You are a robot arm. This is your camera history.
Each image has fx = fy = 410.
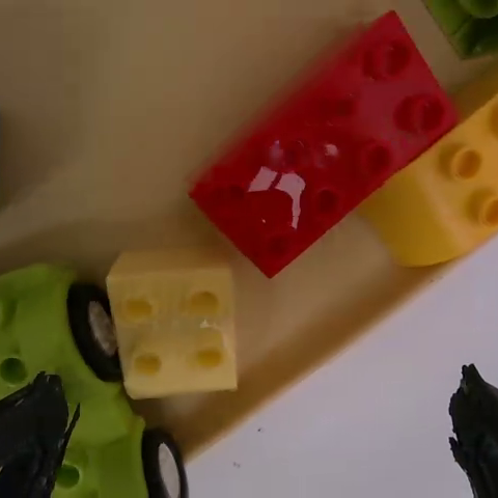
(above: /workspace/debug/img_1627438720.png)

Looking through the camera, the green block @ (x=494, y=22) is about 10 cm away.
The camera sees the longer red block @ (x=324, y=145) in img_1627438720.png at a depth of 10 cm.
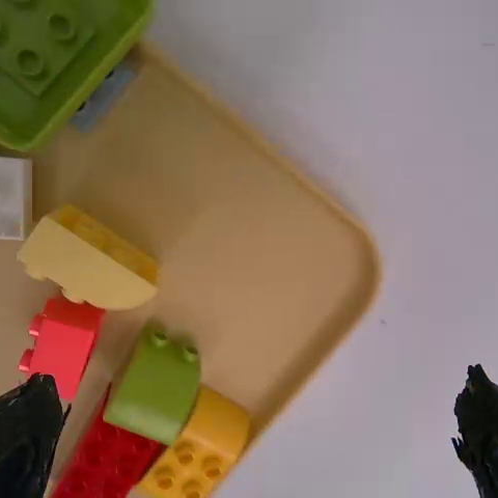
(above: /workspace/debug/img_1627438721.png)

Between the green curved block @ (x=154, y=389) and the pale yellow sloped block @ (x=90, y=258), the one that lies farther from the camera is the green curved block.
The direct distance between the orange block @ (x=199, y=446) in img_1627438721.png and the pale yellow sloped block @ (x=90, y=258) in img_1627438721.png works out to 11 cm.
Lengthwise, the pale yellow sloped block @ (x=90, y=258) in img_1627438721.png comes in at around 5 cm.
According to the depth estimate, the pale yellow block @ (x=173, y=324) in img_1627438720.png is 11 cm from the camera.
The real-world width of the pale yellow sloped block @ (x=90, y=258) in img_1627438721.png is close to 3 cm.
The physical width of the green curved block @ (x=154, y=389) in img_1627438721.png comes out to 3 cm.
